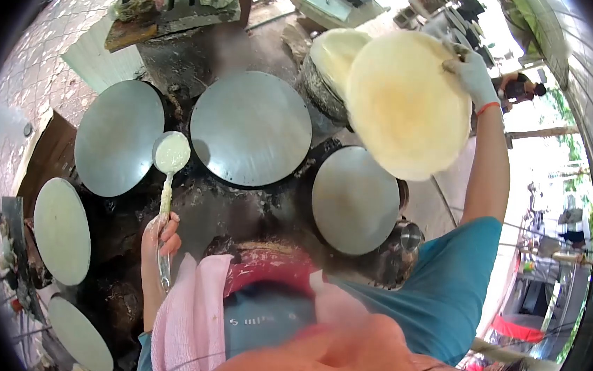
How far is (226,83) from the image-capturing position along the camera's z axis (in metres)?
0.624

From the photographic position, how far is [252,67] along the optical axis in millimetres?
1413

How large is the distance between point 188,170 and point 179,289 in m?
0.599

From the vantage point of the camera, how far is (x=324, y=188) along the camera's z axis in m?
0.676

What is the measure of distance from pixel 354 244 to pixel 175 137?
2.130 ft

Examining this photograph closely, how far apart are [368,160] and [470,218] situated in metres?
0.514

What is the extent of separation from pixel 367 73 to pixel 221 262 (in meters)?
0.566

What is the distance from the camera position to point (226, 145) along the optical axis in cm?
60.9

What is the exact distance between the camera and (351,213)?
70.7 cm

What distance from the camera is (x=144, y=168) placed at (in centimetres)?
51.9

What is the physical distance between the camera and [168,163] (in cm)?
41.4

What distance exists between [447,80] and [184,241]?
1450 mm

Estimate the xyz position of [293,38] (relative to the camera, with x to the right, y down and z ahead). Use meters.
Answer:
(-0.033, -1.111, 1.359)

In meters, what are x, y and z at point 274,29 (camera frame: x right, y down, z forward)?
(-0.195, -1.295, 1.442)

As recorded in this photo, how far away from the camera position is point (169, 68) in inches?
25.48

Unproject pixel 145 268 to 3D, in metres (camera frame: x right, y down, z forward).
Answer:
(-0.286, 0.151, 0.307)

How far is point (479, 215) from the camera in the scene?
0.245m
